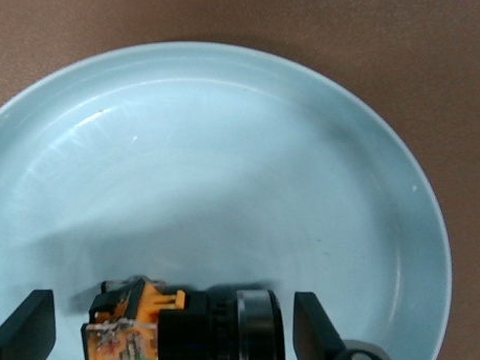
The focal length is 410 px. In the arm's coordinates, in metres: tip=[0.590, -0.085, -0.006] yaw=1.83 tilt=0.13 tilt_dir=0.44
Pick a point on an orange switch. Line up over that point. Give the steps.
Orange switch: pixel (179, 351)
Spot straight below the gripper: (173, 313)
Gap right in the image ≈ 0.003 m
Gap up in the image ≈ 0.005 m, ignoring height (the point only appears below the landing spot because of the viewpoint)
Image right, in the arm's axes = (cos(yaw), sin(yaw)) = (cos(1.83), sin(1.83)) = (-0.256, 0.967)
Image up, in the arm's axes = (-sin(yaw), cos(yaw)) = (-0.967, -0.256)
Move = gap right × image right + gap up × image up = 0.003 × (-0.256, 0.967) + 0.005 × (-0.967, -0.256) = (-0.006, 0.002) m
Goal = tip + move = (0.590, -0.085) + (-0.006, 0.002) = (0.584, -0.083) m
Length of the move = √((-0.006)² + 0.002²) = 0.006 m
Already lined up (within 0.02 m)? 0.006 < 0.02, so yes
